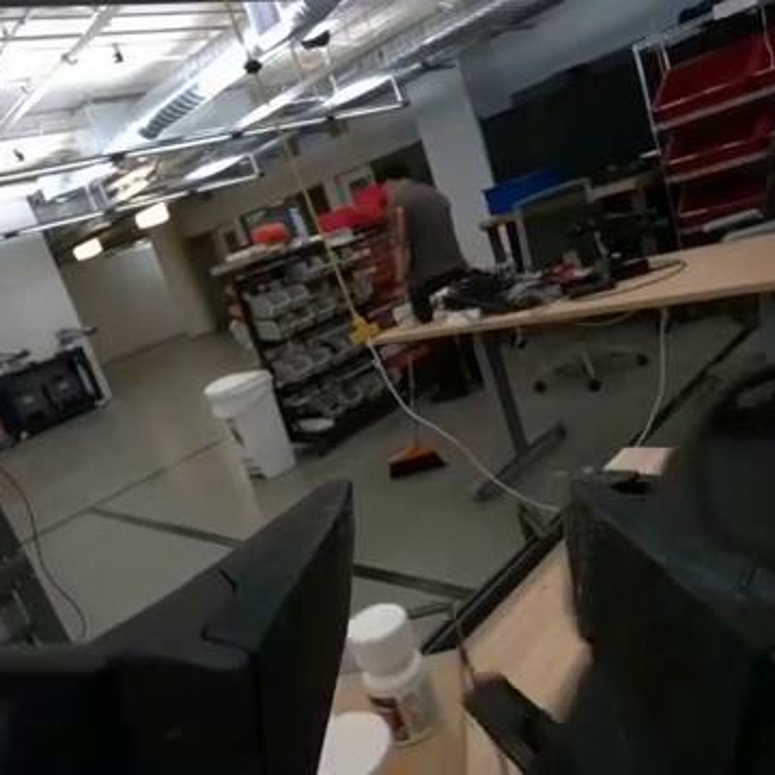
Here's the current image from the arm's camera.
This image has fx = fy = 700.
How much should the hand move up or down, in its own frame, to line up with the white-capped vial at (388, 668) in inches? 7.9 inches down
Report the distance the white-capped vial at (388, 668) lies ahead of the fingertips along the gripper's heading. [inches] about 7.6 inches
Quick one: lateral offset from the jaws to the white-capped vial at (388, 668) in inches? 0.8 inches left
